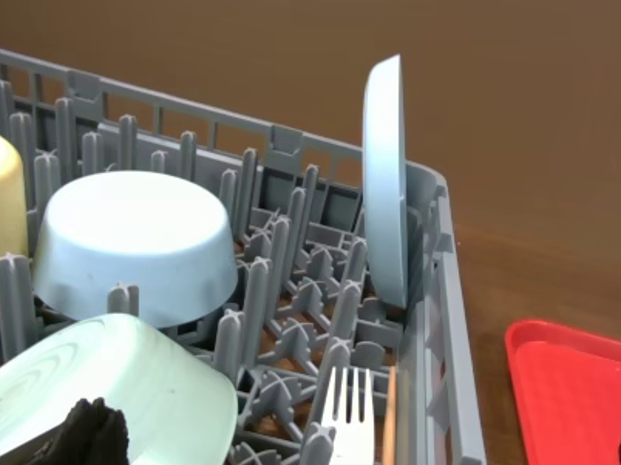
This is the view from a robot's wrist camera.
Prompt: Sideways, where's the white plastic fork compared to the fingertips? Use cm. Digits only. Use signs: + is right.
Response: -0.9

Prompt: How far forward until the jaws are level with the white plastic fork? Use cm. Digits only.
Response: 8.3

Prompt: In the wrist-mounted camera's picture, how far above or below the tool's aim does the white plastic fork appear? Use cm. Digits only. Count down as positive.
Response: +10.2

